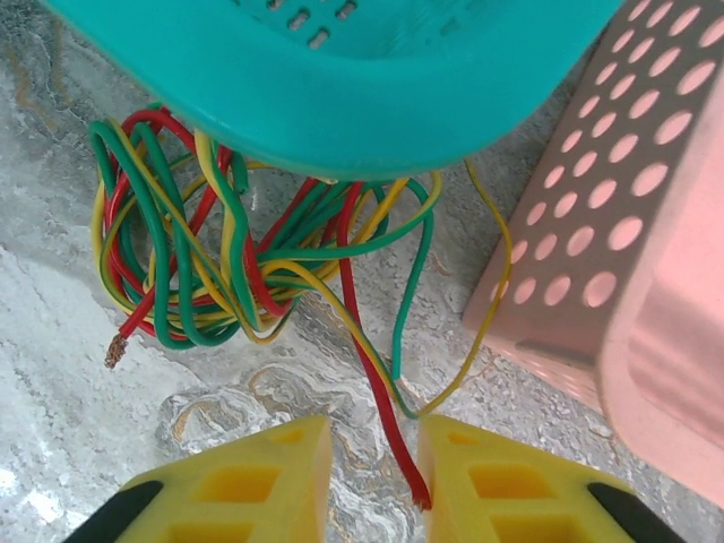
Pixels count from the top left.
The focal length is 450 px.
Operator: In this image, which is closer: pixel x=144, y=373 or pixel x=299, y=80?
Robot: Pixel x=299, y=80 is nearer.
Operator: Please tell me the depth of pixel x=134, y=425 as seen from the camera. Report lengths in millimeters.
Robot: Estimated at 139 mm.
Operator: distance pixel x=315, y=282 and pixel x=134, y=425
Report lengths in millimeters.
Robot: Straight line: 79 mm.
